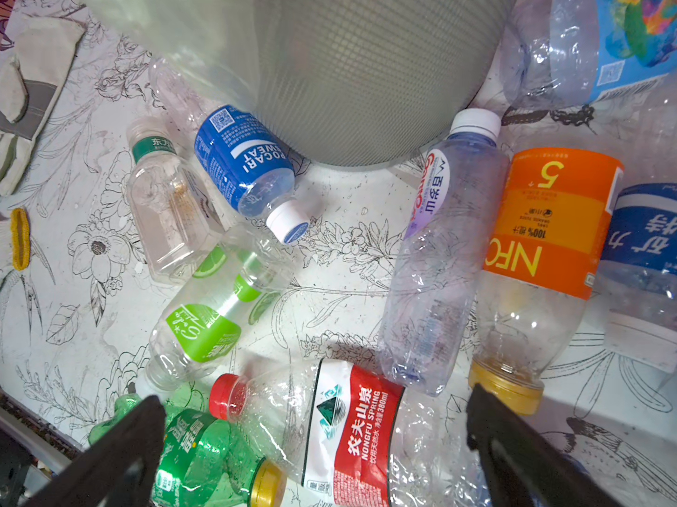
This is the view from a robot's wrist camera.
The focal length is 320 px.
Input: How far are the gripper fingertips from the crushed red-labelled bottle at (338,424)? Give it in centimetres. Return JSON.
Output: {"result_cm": 15.0}
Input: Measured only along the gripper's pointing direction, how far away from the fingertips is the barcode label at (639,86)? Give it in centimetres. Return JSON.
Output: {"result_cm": 16.3}
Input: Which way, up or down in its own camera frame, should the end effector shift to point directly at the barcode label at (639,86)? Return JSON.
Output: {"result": "up"}
